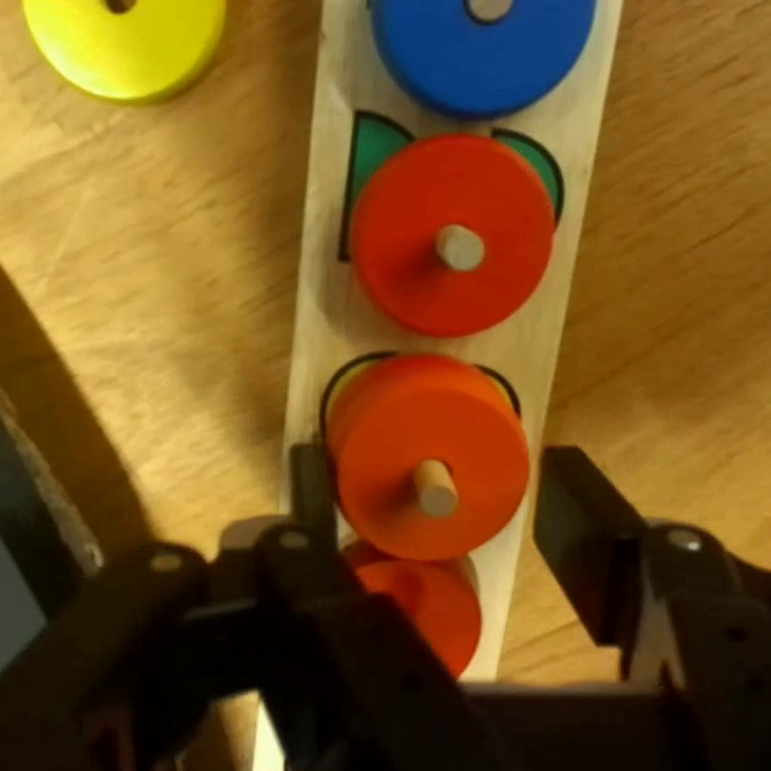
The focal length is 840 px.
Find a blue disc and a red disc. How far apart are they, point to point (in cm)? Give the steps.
Blue disc: pixel (456, 62), depth ≈ 14.5 cm
Red disc: pixel (411, 258), depth ≈ 15.4 cm
Offset across the image ≈ 3.3 cm
Depth offset = 15.4 - 14.5 = 0.9 cm
Distance = √(offset across the image² + depth offset²) = √(3.3² + 0.9²) = 3.4 cm
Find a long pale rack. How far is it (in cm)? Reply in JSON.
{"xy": [325, 313], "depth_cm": 16.8}
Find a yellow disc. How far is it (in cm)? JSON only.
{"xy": [124, 46], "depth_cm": 15.6}
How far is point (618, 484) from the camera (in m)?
0.19
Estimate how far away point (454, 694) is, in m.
0.09
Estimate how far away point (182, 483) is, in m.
0.19
